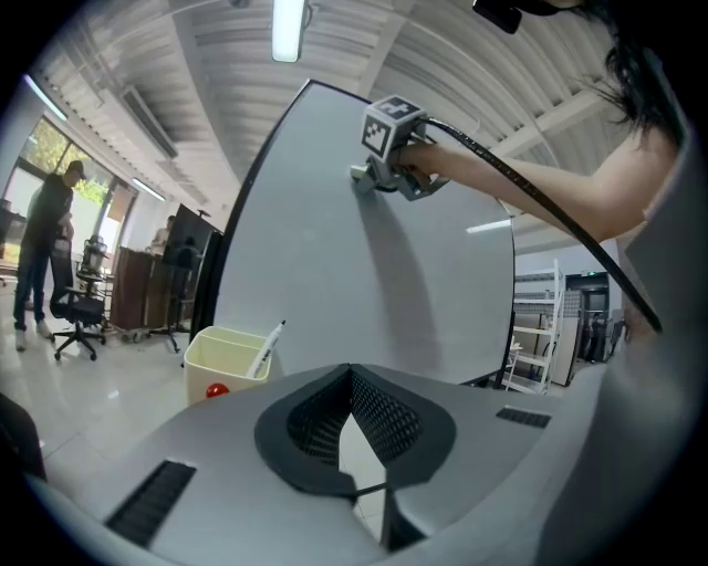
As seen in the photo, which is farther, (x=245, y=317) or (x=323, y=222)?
(x=323, y=222)

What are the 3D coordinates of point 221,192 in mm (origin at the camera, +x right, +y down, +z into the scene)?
(-2647, -1805, 2607)

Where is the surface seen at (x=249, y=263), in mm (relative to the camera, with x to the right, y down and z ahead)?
(-184, -33, 267)

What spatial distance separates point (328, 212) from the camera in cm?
32.3

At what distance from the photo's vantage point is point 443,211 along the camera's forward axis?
45.1cm

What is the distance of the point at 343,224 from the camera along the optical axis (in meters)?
0.334

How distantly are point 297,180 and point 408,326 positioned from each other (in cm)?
41.1

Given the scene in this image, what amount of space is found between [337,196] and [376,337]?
1.042ft

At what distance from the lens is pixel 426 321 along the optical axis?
409mm

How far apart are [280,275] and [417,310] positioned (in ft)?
1.059

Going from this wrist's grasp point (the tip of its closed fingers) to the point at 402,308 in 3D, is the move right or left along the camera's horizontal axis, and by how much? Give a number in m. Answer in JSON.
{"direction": "right", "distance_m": 0.106}

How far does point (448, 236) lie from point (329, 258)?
0.372 m

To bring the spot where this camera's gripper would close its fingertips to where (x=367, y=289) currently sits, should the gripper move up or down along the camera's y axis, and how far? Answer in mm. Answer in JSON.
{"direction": "up", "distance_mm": 39}

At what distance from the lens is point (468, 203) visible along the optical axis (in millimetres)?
512

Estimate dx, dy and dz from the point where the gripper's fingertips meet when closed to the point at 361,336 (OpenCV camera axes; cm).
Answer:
(0.8, 6.1, 23.0)

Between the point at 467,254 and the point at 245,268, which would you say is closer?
the point at 245,268

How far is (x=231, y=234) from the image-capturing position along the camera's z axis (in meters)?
0.255

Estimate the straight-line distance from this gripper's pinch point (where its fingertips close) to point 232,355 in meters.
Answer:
0.229

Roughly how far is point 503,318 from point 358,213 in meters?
0.795

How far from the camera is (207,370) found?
0.157 metres

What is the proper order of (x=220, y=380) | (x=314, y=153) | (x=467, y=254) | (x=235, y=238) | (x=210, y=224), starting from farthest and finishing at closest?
(x=210, y=224) > (x=467, y=254) > (x=314, y=153) > (x=235, y=238) > (x=220, y=380)

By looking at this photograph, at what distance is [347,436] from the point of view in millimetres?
381

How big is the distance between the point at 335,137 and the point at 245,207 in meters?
0.276

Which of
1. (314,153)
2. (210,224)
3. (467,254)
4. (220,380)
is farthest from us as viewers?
(210,224)

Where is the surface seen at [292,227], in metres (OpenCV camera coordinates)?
(-0.115, -0.105, 0.297)

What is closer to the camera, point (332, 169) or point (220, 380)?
point (220, 380)

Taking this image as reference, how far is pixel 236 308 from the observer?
25.6cm
